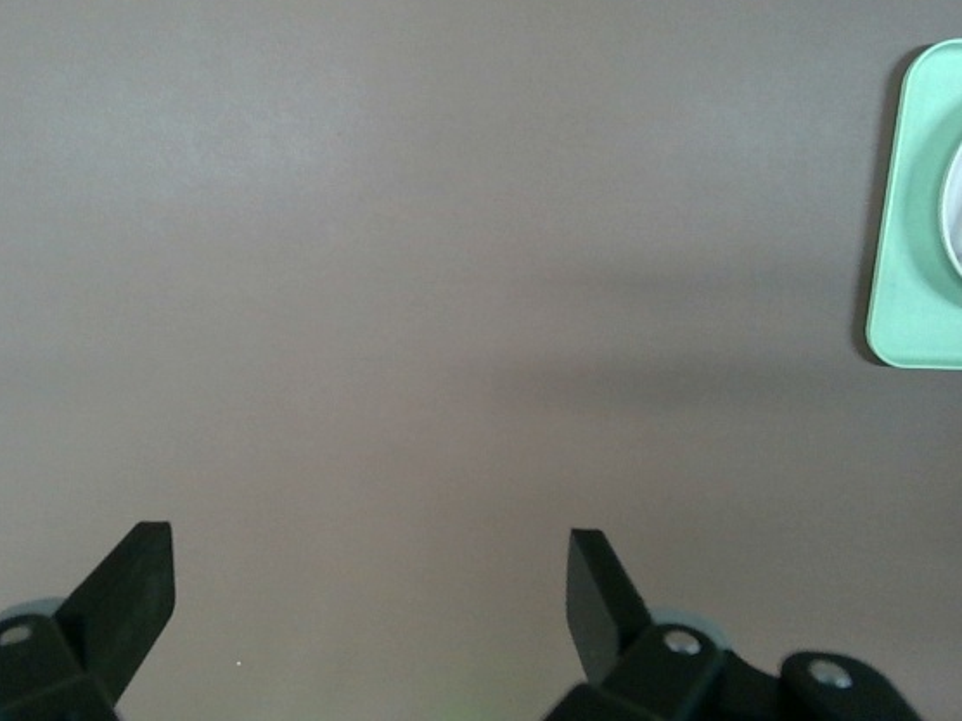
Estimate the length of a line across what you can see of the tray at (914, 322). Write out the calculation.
Actual size ≈ 25.1 cm
Opposite edges: (914, 63), (914, 367)
Size in pixels = 367 - 63 = 304 px
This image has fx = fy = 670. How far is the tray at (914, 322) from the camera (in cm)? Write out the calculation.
Distance = focal length × actual size / size in pixels = 670 × 25.1 / 304 = 55.3 cm
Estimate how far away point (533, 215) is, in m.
0.566
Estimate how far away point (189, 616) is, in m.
0.639
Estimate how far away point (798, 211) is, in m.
0.559
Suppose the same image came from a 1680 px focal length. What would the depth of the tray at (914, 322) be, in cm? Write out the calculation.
Distance = focal length × actual size / size in pixels = 1680 × 25.1 / 304 = 138.7 cm
